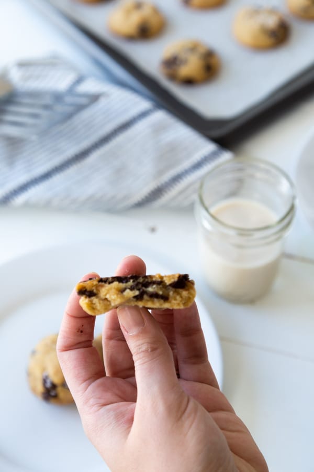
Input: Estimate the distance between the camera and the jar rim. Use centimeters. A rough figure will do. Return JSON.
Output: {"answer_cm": 61}
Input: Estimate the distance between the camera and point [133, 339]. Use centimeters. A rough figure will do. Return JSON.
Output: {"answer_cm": 42}
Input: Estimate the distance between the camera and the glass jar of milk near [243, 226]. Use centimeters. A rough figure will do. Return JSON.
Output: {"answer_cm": 59}
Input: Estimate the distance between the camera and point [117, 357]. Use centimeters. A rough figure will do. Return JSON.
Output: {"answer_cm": 49}
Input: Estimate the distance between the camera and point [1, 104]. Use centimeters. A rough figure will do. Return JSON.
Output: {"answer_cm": 69}
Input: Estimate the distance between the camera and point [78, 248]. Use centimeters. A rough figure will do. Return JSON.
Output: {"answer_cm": 61}
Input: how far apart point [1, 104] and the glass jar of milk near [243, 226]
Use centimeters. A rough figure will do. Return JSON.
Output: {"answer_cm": 24}
